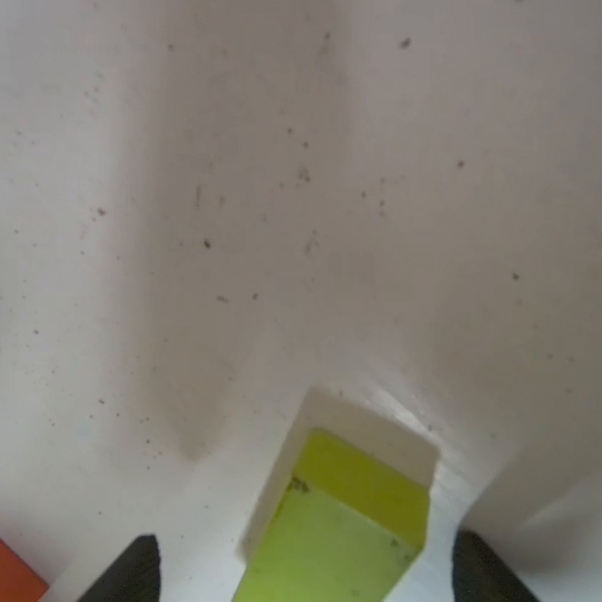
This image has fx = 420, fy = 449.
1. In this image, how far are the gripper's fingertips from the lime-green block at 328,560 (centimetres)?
0.6 centimetres
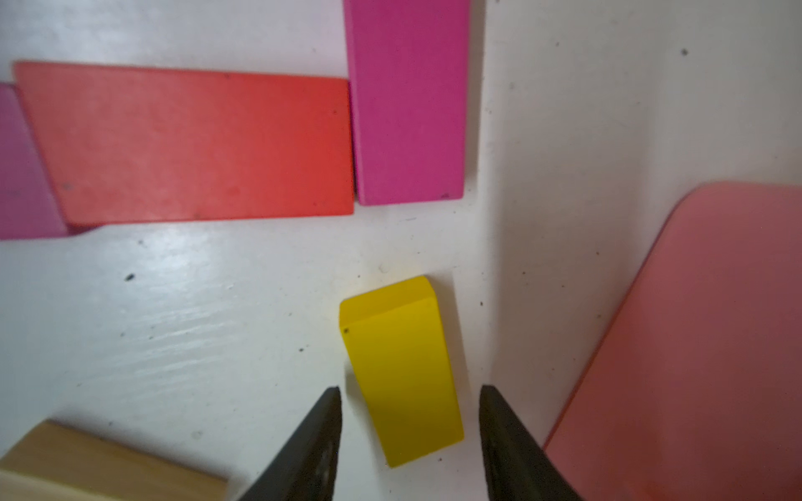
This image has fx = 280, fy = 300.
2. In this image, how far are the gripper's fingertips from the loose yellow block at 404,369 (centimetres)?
1.6 centimetres
